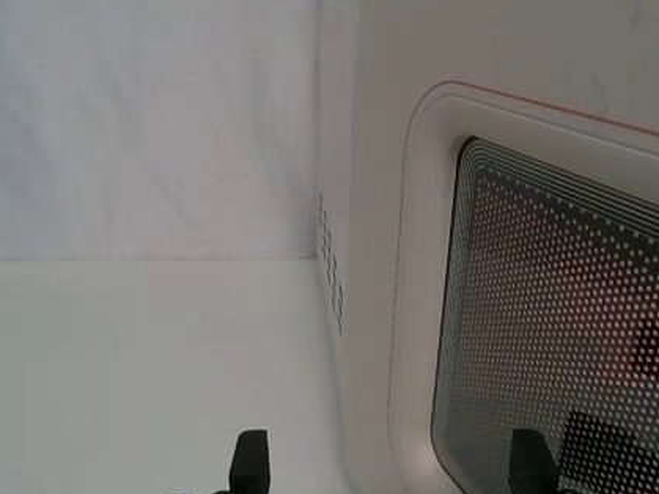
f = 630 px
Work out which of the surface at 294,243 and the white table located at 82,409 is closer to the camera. The white table located at 82,409.
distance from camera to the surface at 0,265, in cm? 55.2 centimetres.
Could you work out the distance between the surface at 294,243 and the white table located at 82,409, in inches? 9.8 inches.
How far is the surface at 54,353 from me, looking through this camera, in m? 0.429 metres.
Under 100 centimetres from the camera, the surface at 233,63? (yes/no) Yes.
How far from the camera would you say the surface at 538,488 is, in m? 0.159 metres.
